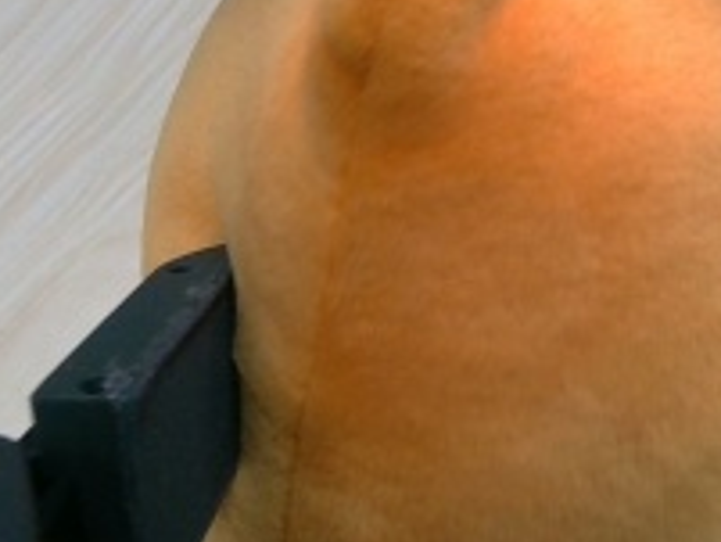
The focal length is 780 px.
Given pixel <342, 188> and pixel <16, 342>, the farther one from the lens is pixel <16, 342>.
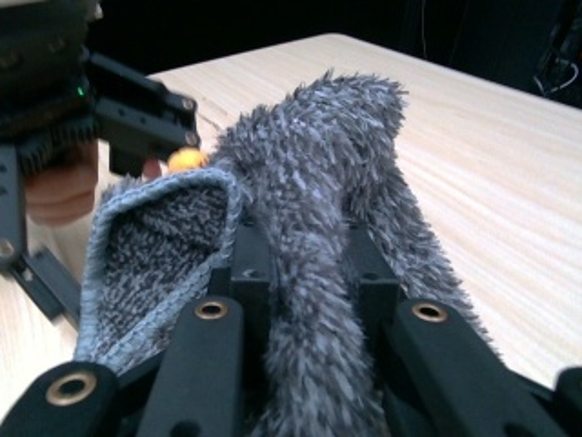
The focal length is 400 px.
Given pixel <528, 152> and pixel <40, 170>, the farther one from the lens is pixel <528, 152>.
